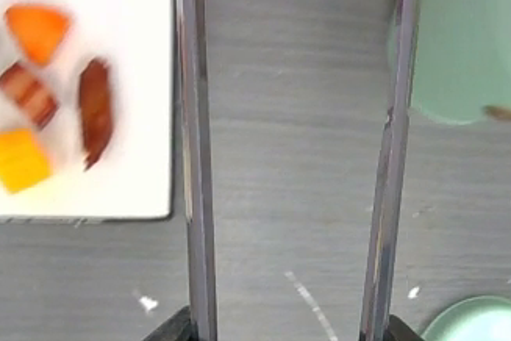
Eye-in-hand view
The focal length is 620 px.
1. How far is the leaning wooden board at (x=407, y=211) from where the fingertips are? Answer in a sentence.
This photo doesn't show any leaning wooden board.
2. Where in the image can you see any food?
(x=32, y=96)
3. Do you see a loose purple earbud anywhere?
no
